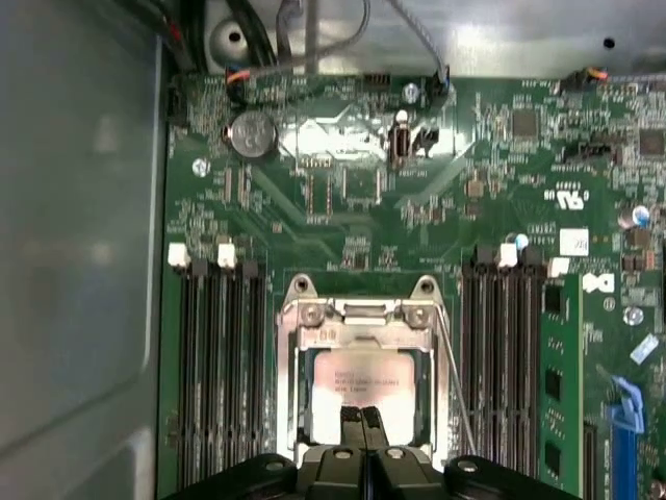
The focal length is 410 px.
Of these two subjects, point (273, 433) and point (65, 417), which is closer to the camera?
point (65, 417)

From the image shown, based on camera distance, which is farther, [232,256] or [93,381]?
[232,256]

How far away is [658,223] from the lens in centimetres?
18.3

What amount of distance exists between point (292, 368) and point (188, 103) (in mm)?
128

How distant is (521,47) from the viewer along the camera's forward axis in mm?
201

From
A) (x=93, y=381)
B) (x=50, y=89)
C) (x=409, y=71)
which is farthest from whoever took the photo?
(x=409, y=71)

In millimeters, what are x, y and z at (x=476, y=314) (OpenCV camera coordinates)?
(63, 25, 180)

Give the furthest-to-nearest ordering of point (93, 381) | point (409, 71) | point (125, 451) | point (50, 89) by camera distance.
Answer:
1. point (409, 71)
2. point (125, 451)
3. point (93, 381)
4. point (50, 89)

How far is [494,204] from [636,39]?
0.12 m

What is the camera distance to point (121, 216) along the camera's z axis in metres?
0.15

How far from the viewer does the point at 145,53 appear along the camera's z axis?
16.9 cm

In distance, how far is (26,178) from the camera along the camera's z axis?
0.11 meters

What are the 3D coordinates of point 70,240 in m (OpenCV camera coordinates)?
(-0.080, -0.005, 0.124)

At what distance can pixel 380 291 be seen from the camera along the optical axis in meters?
0.18

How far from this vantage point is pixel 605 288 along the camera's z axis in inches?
7.19

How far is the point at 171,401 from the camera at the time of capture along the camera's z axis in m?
0.18

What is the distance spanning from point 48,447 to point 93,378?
25mm

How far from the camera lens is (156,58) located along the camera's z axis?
0.589 ft

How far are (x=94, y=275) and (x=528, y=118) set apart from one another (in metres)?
0.19

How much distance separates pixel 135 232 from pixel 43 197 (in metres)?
0.05

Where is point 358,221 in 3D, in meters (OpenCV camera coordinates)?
(0.012, -0.015, 0.185)

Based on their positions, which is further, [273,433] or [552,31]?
[552,31]

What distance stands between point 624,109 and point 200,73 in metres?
0.20
